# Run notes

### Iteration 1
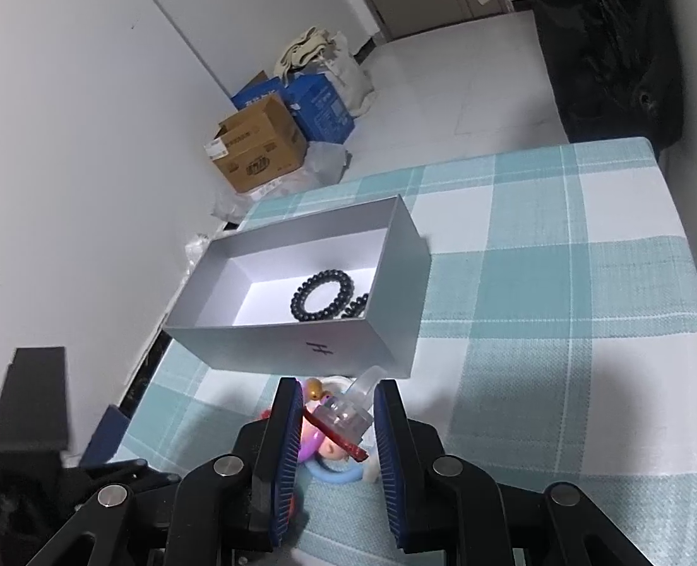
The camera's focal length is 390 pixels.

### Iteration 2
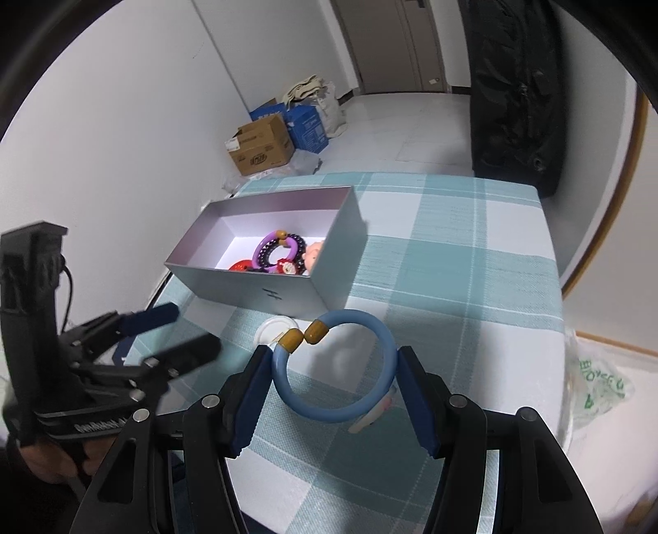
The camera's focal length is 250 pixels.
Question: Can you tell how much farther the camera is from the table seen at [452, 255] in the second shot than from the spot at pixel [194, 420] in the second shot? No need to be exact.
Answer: 14 cm

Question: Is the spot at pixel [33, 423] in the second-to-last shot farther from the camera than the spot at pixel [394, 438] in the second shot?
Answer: no

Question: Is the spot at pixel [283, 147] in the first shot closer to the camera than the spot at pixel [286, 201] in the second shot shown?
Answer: no

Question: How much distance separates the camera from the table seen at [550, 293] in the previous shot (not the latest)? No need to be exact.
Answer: 21 cm

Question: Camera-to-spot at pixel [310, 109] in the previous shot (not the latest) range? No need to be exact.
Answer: 131 cm

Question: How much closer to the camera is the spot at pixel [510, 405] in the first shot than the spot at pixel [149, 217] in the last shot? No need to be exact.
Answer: 65 cm

